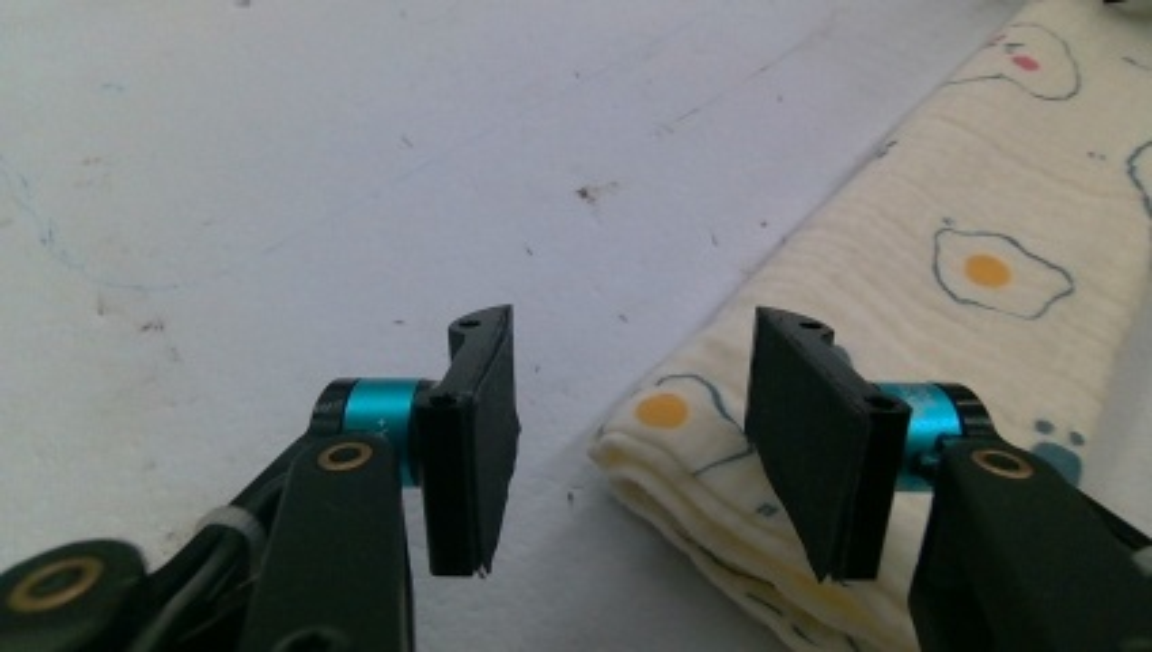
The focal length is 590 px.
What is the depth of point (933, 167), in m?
0.16
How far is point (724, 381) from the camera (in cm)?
10.6
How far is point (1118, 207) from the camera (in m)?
0.16
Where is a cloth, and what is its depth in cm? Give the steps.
Location: (965, 264)
Edges: (829, 202), (1083, 455)
Span in the image = √((1083 - 829)² + (455 - 202)²) = 359 px
Actual span ≈ 7.8 cm
Depth = focal length · actual span / span in the image = 590 · 7.8 / 359 = 12.8 cm
